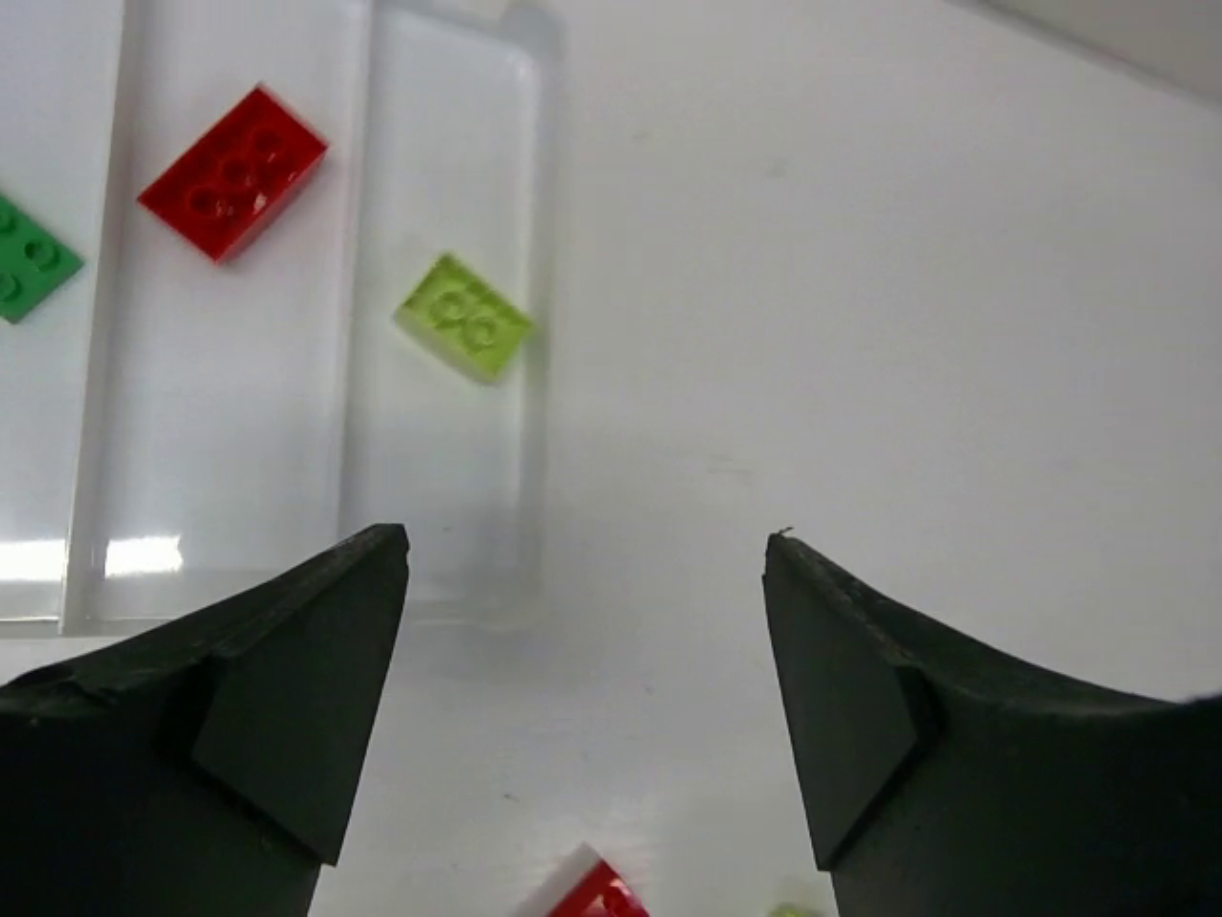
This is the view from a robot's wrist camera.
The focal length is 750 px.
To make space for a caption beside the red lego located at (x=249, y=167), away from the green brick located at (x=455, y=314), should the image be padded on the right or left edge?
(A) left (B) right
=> A
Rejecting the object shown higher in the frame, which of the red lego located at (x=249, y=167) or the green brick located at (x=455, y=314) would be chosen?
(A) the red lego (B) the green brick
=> B
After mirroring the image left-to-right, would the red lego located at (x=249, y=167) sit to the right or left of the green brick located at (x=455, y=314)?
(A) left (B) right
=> B
